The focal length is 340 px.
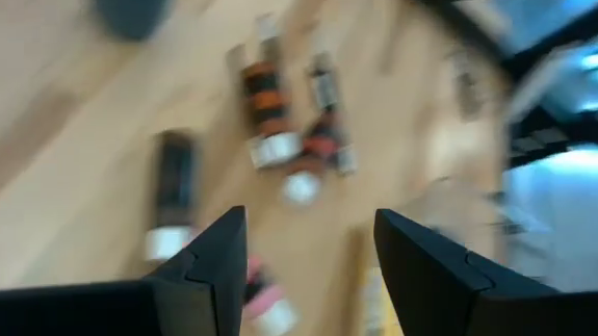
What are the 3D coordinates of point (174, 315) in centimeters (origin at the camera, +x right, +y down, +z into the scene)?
(-1.5, 1.8, 4.1)

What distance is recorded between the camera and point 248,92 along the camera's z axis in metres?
0.334

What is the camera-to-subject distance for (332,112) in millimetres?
397

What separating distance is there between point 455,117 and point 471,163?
0.251 feet

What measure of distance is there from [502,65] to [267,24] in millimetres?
480

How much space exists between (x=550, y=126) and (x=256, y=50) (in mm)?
636

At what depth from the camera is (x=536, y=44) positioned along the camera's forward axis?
59.2 centimetres

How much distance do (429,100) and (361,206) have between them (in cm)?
22.9

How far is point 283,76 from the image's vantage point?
1.252ft

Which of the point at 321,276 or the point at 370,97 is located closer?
the point at 321,276

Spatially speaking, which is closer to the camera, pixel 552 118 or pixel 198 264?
pixel 198 264

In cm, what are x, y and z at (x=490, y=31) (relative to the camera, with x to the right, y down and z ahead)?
(35.7, -25.4, 62.9)

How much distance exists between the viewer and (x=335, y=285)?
32.3 centimetres

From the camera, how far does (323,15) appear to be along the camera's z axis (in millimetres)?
453

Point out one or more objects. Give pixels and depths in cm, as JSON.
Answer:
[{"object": "tubes", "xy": [270, 112], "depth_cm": 31.9}]

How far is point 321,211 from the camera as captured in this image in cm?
34.4

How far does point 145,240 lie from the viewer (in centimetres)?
25.7

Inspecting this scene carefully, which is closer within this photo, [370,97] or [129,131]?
[129,131]
